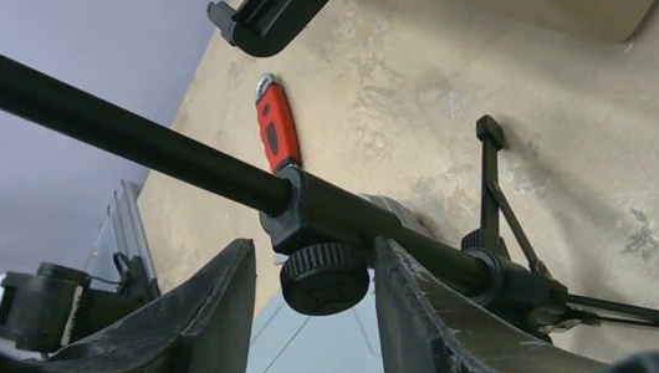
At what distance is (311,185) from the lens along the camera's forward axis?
0.139 metres

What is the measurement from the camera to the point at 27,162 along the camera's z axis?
0.766 m

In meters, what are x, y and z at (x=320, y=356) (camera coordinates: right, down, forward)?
(-0.005, 0.090, 0.288)

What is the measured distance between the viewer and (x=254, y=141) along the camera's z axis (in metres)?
0.538

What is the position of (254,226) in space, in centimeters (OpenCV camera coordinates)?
(-6.8, 3.6, 48.7)

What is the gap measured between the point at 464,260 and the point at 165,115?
0.722m

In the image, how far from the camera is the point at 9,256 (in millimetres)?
818

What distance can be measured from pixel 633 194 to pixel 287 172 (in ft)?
0.546

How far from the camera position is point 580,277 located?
0.240 m

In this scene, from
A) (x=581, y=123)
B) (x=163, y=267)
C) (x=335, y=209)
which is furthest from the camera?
(x=163, y=267)

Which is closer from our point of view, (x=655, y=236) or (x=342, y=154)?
(x=655, y=236)

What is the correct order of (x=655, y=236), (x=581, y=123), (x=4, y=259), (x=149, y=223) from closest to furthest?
(x=655, y=236), (x=581, y=123), (x=149, y=223), (x=4, y=259)

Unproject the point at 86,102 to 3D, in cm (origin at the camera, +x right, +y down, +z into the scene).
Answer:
(-5.0, -1.7, 10.8)

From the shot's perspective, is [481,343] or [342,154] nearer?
[481,343]

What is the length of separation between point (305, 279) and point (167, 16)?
2.358ft

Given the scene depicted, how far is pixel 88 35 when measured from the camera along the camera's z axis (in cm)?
72.5

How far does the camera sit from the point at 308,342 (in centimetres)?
29.9

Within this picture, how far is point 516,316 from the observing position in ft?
0.619

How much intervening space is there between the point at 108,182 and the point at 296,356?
2.059 feet

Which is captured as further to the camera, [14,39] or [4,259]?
[4,259]

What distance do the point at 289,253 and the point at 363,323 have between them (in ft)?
0.480

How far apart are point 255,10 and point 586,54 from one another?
163mm

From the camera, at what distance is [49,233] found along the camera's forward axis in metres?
0.828
